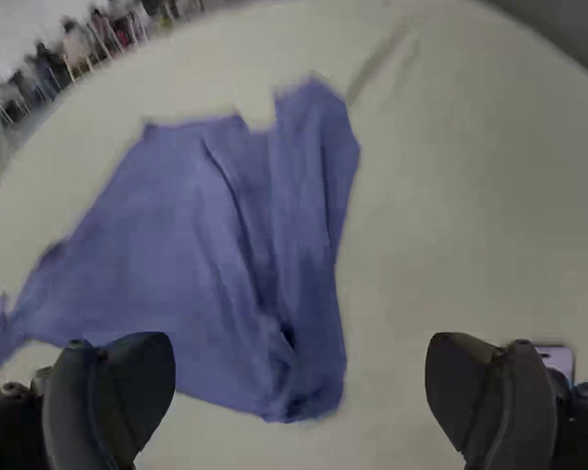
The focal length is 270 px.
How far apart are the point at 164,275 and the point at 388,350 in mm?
244

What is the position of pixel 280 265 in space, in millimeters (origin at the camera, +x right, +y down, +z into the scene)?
(-13, 30, 268)

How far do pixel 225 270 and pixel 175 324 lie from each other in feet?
0.256

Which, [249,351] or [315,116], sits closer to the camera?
[249,351]

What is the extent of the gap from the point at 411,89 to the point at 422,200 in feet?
0.806

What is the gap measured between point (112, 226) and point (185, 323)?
0.728 ft

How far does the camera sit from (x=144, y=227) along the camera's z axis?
0.341 meters

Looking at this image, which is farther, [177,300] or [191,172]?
[191,172]

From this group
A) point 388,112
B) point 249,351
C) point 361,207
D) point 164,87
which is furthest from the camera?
point 164,87

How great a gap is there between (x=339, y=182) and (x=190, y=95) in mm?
475

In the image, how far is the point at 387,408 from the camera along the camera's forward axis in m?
0.183

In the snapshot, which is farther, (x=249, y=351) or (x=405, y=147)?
(x=405, y=147)

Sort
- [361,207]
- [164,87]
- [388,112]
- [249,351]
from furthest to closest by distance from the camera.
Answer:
1. [164,87]
2. [388,112]
3. [361,207]
4. [249,351]

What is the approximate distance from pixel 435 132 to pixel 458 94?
128mm

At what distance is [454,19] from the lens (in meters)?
0.588

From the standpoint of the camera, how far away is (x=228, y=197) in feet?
1.084

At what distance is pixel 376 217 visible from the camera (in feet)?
0.916

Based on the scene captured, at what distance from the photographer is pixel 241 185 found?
0.341m

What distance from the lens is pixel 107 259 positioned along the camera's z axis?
12.82 inches

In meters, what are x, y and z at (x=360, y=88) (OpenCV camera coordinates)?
(0.115, -0.250, 0.417)

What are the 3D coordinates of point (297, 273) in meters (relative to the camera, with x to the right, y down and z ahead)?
(0.003, 0.036, 0.260)

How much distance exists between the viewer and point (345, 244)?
0.888 ft

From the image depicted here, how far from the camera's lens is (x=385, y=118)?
360mm
